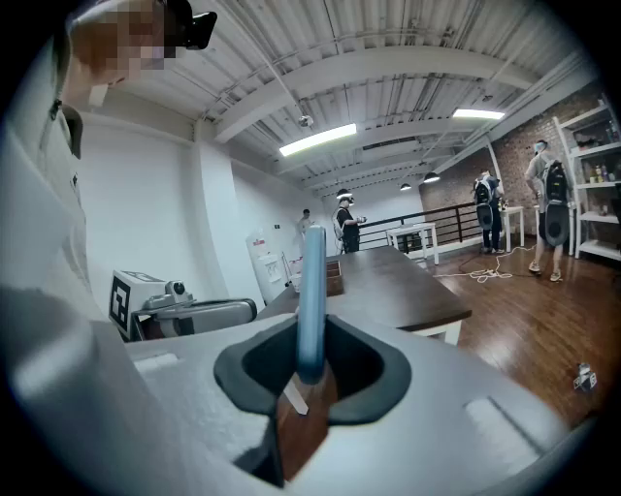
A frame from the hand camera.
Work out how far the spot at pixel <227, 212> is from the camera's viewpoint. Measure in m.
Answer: 1.440 m
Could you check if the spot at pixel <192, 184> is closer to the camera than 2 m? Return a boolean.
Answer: true
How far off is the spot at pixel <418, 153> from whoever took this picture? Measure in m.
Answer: 2.970 m
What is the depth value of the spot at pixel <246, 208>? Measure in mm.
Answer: 2011 mm
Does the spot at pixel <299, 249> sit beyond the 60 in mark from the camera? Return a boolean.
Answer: true
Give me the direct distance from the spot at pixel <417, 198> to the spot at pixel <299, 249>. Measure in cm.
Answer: 399.8 cm
